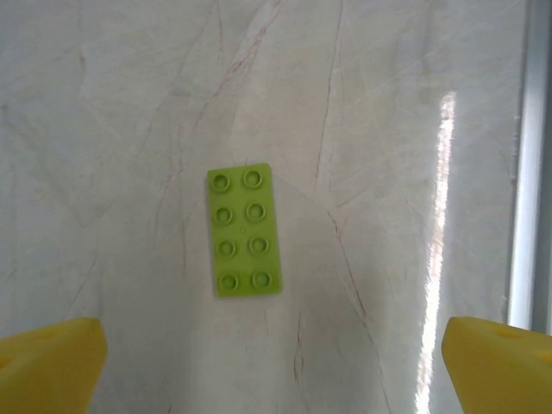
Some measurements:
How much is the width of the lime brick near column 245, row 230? 1.2 in
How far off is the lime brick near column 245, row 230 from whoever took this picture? 6.4 in
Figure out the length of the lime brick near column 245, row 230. 2.5 in
